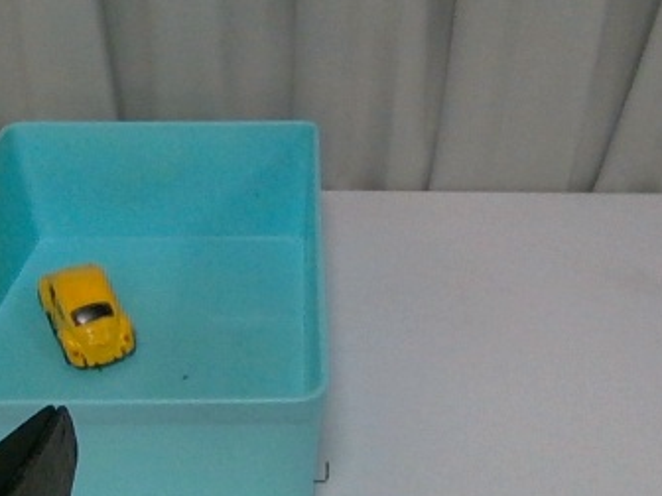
The real-world distance between the spot at pixel column 517, row 105 and the yellow beetle toy at column 85, row 313 is approximately 37.7 cm.
From the viewpoint of this photo, the spot at pixel column 485, row 130 is 65.5 cm away.
The yellow beetle toy at column 85, row 313 is at a depth of 48.1 cm.
